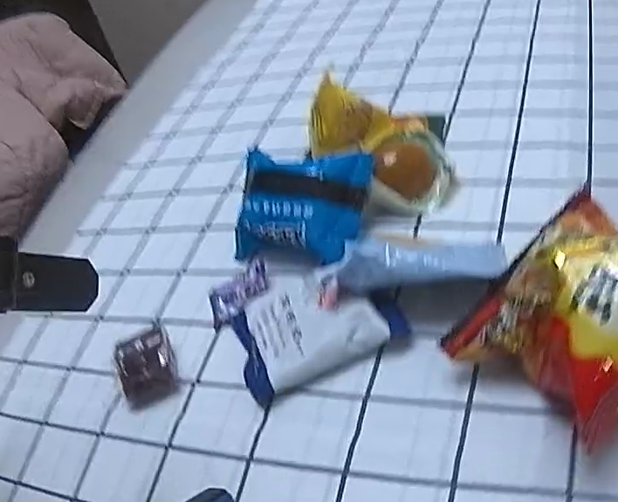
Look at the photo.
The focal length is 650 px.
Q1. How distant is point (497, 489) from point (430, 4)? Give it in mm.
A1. 479 millimeters

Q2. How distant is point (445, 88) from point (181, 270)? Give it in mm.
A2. 227 millimeters

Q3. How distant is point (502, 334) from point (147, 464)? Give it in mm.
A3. 180 millimeters

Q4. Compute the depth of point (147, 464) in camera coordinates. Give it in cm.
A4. 30.2 centimeters

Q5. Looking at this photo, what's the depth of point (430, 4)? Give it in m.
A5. 0.582 meters

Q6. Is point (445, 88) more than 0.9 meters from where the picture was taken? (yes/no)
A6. No

